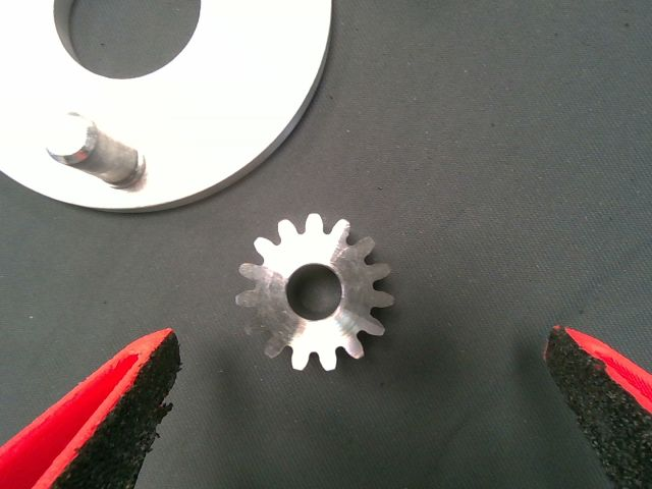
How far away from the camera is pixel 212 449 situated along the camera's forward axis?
123 mm

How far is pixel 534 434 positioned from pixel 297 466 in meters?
0.075

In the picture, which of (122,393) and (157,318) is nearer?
(122,393)

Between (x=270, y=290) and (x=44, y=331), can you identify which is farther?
(x=44, y=331)

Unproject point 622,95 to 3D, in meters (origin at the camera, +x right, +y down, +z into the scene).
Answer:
(0.098, -0.052, 0.130)

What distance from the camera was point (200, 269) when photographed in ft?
0.417

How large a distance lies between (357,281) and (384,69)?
2.97 inches

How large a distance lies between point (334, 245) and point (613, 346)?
0.316 feet

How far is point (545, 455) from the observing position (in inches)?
4.76

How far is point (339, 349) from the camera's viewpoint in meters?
0.125

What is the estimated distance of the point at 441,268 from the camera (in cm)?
12.6

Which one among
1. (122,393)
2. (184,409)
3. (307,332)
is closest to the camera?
(122,393)

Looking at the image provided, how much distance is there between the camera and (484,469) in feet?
0.396

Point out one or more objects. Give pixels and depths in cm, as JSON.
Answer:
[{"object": "small shiny steel toothed gear", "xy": [313, 290], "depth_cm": 12.6}, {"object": "flat silver disc", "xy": [255, 112], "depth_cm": 12.5}]

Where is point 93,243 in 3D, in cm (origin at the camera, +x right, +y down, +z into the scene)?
(-7.8, -0.3, 12.8)

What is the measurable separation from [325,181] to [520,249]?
0.219ft

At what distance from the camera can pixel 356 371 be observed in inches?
4.89

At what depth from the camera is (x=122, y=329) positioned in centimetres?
12.6
